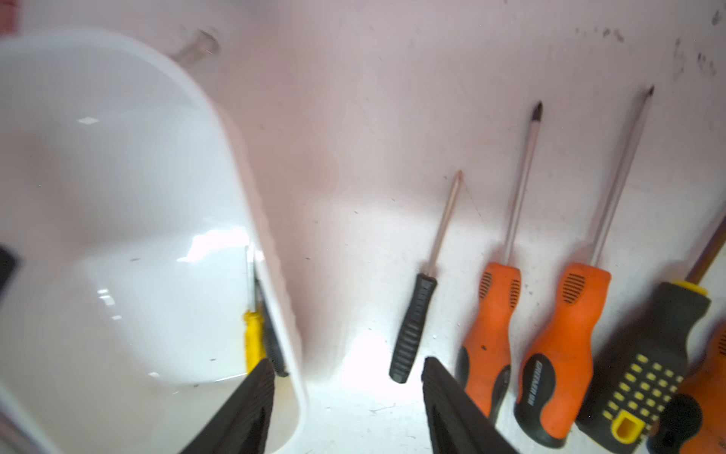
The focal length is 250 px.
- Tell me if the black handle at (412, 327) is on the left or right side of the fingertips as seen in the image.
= right
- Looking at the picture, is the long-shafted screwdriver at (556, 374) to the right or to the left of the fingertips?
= right
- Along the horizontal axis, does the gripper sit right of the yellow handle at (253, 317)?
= Yes.
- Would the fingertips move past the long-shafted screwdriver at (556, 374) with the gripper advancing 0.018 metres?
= No.
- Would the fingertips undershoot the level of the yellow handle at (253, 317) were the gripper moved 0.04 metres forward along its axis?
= Yes.
